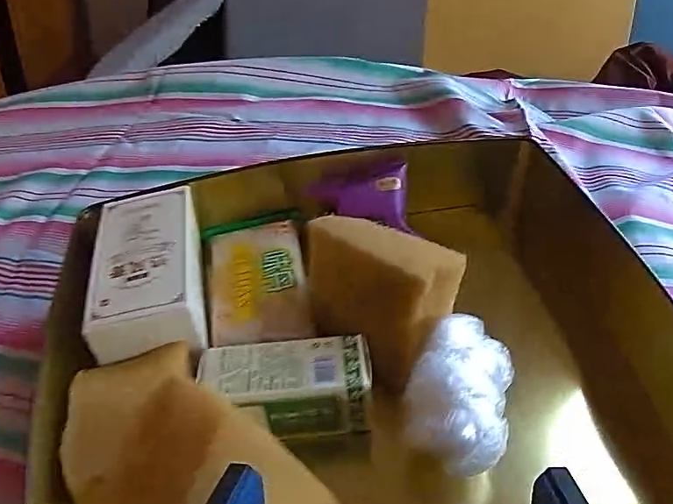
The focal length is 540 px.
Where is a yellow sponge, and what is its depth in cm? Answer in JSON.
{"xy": [172, 464], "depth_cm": 13.8}
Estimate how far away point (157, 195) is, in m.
0.268
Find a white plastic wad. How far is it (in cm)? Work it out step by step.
Position in the image: (459, 398)
Endpoints: (403, 390), (507, 399)
Size in pixels = sqrt((507 - 403)^2 + (399 - 390)^2) = 104 px
True size: about 4.1 cm
Depth = focal length * true size / size in pixels = 540 * 4.1 / 104 = 21.3 cm
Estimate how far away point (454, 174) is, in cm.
32.2
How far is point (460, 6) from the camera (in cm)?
82.6
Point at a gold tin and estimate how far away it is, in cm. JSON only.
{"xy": [663, 332], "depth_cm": 23.3}
